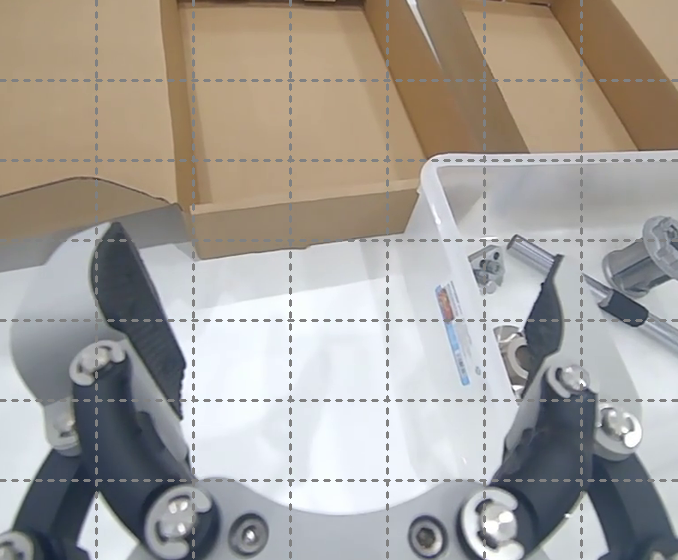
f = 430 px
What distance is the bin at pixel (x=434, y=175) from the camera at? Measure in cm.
Roughly 26.1 cm.

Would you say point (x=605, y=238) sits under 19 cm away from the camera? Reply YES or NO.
NO

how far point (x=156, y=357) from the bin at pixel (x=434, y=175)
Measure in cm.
My estimate is 20.8 cm.

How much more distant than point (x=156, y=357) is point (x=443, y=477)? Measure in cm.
18.3 cm, approximately.

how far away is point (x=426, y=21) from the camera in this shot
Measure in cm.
The camera is 47.4 cm from point (x=426, y=21).

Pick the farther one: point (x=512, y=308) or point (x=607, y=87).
Point (x=607, y=87), by depth.

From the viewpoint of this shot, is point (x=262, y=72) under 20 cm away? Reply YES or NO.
NO

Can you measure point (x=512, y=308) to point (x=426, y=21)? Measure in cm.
The distance is about 34.9 cm.

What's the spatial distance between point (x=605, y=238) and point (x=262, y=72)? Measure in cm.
Estimated: 35.3 cm.

